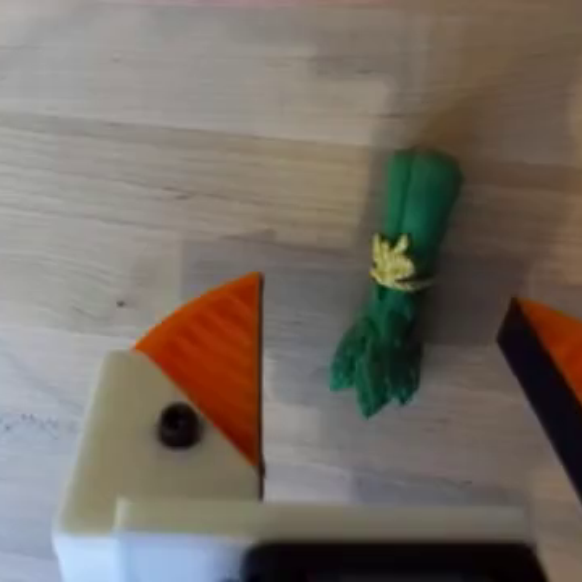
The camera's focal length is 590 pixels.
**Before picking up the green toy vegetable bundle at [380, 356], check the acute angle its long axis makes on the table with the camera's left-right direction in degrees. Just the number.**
83

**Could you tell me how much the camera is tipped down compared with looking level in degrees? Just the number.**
70

